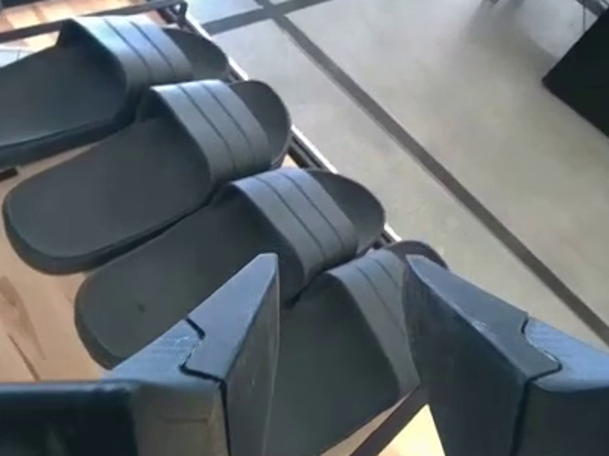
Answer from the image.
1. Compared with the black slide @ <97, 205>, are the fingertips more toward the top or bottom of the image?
Bottom
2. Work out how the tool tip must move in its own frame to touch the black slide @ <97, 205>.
Left 15.2 cm, down 7.0 cm and forward 21.2 cm
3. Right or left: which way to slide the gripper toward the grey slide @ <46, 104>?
Left
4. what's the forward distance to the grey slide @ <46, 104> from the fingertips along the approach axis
27.5 cm
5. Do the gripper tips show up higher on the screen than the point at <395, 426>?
Yes
